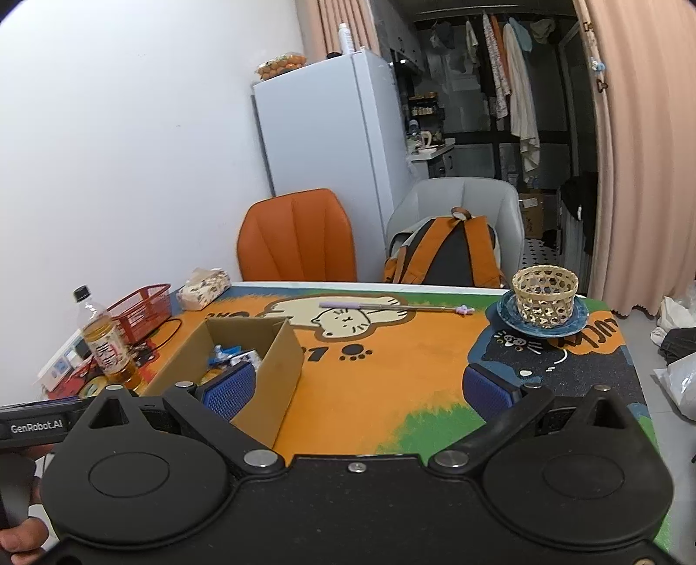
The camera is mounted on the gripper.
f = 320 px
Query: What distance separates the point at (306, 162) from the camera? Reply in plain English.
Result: The depth is 4 feet.
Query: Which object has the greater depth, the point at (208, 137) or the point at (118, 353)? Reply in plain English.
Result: That would be the point at (208, 137).
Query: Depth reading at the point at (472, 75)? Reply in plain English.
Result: Approximately 9 feet.
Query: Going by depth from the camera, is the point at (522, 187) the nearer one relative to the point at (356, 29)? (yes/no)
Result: no
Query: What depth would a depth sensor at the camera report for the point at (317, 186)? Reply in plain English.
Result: 4 feet from the camera.
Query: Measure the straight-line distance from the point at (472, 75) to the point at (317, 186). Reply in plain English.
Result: That's roughly 8 feet.
